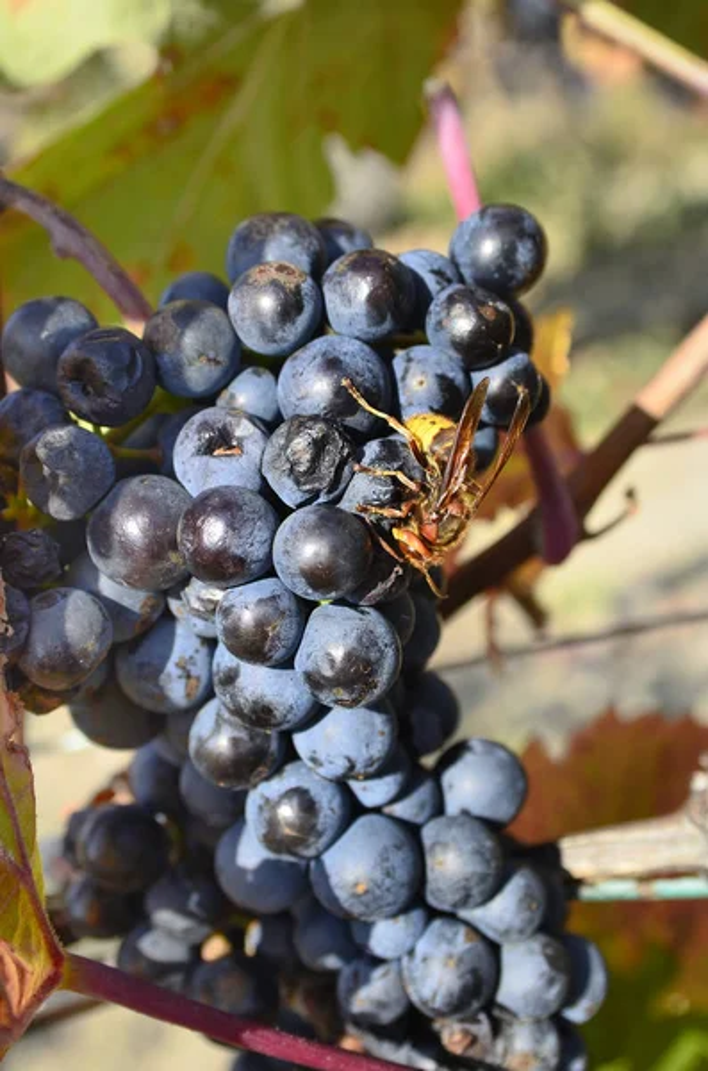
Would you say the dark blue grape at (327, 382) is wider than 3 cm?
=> no
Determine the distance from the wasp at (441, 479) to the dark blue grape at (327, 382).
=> 1.7 cm
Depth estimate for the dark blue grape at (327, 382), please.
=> The depth is 20.1 cm.
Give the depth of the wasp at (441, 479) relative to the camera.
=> About 20.1 cm.
